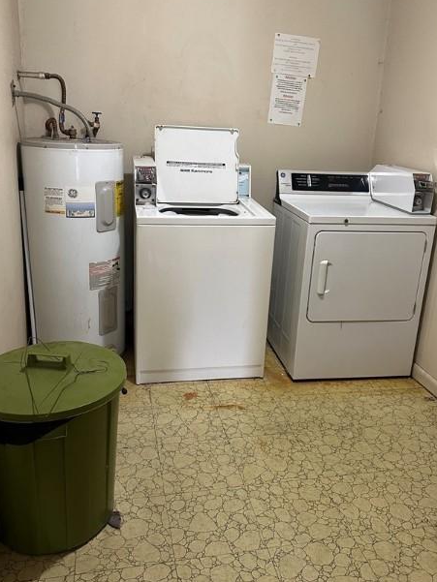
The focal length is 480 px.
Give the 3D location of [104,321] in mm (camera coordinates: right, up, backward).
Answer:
(-606, -162, -2567)

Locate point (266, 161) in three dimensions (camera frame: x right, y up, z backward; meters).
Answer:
(0.31, 0.82, -2.98)

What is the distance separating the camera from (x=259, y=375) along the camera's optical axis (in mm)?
2607

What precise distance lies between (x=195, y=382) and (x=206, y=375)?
0.23ft

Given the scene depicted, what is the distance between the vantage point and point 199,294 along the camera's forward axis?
2.38m

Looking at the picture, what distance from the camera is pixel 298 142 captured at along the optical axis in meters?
2.98

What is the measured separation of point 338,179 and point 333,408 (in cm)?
134

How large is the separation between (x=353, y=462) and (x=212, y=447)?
0.59 meters

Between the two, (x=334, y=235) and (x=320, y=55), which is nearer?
(x=334, y=235)

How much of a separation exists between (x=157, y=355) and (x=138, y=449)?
539 mm

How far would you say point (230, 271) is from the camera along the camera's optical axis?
2.37 m

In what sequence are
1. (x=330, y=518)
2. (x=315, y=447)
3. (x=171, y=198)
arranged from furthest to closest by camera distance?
1. (x=171, y=198)
2. (x=315, y=447)
3. (x=330, y=518)

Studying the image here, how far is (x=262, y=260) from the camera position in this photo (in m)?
2.38

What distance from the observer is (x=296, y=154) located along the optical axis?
118 inches

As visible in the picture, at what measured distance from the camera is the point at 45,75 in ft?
8.03

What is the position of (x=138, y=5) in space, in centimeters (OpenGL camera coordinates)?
(-44, 157, -256)

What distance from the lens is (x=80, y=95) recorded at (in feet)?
8.67

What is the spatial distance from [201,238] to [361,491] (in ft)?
4.17

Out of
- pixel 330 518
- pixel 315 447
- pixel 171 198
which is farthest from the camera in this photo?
pixel 171 198

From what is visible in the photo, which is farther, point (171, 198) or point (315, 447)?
point (171, 198)

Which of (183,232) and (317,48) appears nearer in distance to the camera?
(183,232)

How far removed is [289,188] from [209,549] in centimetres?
194

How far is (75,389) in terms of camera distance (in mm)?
1431
